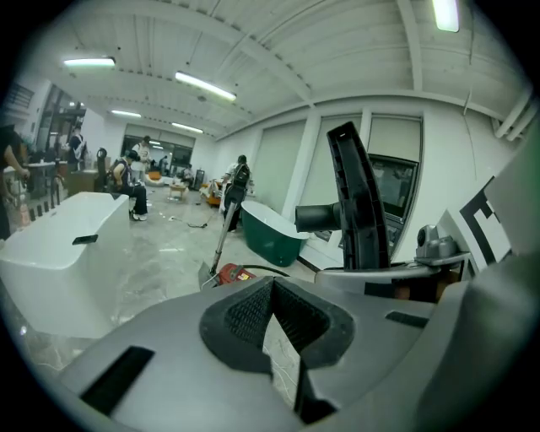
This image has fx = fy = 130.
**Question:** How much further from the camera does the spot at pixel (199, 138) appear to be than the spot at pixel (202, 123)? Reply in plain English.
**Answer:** In this image, the spot at pixel (199, 138) is behind the spot at pixel (202, 123) by roughly 0.86 meters.

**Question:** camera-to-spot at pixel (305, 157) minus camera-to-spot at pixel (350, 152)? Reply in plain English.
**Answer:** The offset in depth of the spot at pixel (305, 157) relative to the spot at pixel (350, 152) is 1.93 meters.

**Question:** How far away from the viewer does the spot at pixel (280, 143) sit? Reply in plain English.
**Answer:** From the viewpoint of this photo, the spot at pixel (280, 143) is 2.72 meters away.

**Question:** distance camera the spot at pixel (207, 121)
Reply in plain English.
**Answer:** In this image, the depth of the spot at pixel (207, 121) is roughly 3.79 meters.

